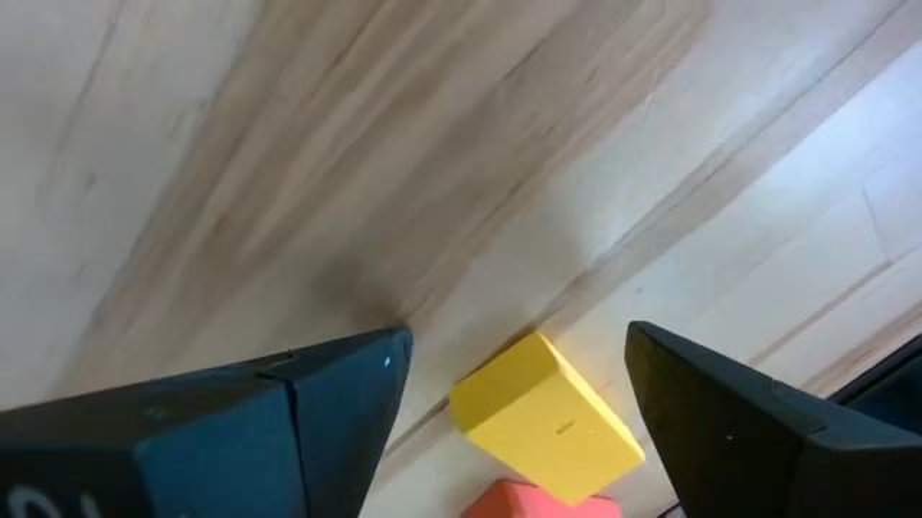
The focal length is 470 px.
**How far to the side of the end effector does the yellow block lie? Use cm.**
1.0cm right.

**What's the vertical misalignment between the gripper heading and the yellow block, seen in the wrist cam? Use cm.**
1.9cm down.

**Camera distance of the yellow block? Use cm.**
11.2cm.

